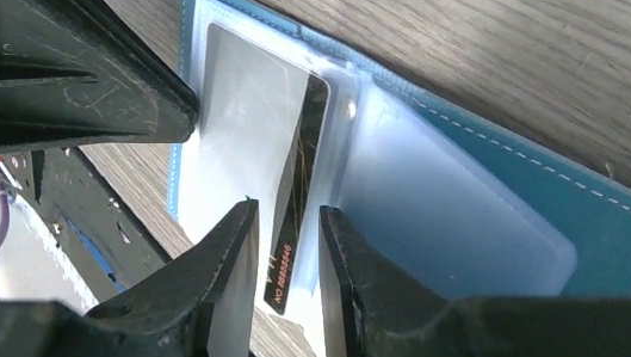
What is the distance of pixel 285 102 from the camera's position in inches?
5.94

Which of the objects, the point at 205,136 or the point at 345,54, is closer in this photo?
the point at 345,54

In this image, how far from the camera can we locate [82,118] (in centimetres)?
16.3

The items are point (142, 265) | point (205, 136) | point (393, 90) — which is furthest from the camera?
point (142, 265)

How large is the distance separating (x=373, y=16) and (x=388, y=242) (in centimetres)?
6.0

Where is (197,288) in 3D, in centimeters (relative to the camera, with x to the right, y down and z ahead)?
(-2.0, 1.8, 8.5)

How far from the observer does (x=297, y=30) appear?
0.472ft

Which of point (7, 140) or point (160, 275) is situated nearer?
point (160, 275)

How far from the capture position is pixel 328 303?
0.122 m

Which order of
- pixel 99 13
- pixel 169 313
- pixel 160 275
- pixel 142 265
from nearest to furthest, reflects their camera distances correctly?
pixel 169 313, pixel 160 275, pixel 99 13, pixel 142 265

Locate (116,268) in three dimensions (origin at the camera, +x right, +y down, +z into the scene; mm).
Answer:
(-122, 55, 312)

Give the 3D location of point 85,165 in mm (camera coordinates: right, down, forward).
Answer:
(-135, -8, 295)

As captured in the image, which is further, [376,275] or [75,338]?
[376,275]

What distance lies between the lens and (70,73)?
0.151m

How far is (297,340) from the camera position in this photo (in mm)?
201

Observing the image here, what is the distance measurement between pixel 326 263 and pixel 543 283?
0.160ft

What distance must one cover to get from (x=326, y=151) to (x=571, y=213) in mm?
64

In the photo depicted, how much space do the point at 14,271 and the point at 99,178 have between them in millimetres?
306

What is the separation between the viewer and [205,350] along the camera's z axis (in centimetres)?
7.5

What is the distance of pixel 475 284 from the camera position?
0.422ft

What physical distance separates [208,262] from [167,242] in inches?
6.46

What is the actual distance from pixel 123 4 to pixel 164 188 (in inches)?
3.22

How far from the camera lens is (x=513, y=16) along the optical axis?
0.344 feet
